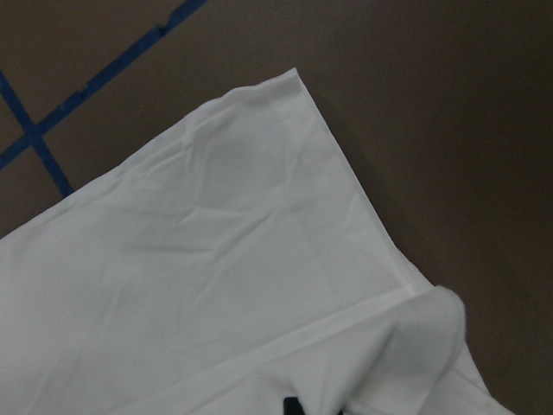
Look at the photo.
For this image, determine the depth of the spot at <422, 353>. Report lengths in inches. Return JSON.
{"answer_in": 7.5}
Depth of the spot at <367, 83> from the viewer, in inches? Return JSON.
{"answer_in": 10.1}
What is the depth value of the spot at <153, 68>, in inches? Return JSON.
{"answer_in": 11.2}
